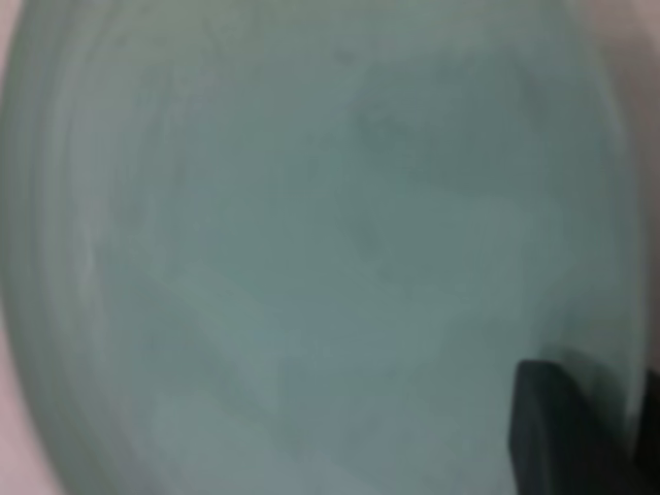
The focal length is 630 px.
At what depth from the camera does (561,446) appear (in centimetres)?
9.4

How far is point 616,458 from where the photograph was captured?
91 mm

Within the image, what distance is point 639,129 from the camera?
113mm

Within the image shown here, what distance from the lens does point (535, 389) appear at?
0.368ft

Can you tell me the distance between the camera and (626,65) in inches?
4.45

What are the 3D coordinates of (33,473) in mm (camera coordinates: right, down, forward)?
(-121, 92, 263)

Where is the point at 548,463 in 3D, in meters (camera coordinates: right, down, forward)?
(0.032, 0.030, 0.091)

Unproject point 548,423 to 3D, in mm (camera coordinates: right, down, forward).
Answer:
(35, 27, 101)

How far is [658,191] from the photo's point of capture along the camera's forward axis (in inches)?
4.41

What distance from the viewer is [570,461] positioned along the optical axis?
0.090 m

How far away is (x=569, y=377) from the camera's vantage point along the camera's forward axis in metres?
0.123

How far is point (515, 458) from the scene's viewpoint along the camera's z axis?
12.3 centimetres
